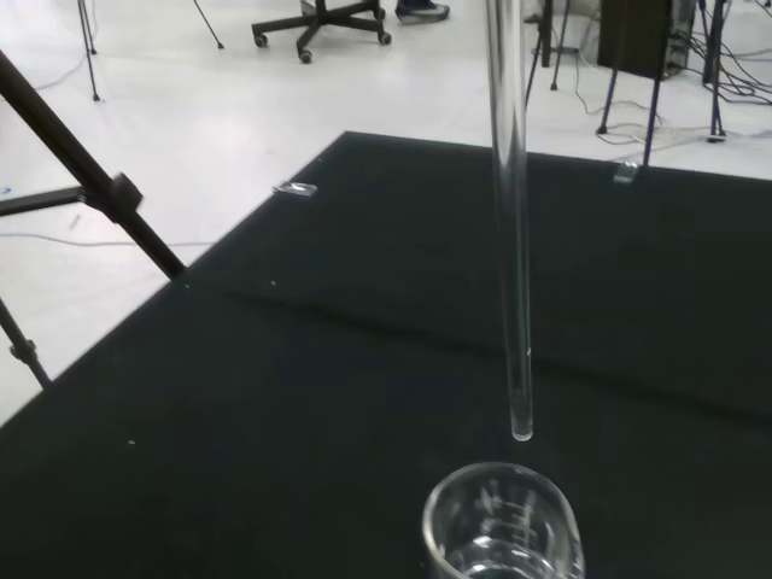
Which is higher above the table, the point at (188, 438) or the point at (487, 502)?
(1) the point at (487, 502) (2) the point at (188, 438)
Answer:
1
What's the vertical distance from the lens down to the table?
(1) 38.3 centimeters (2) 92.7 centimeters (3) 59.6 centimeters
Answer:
1
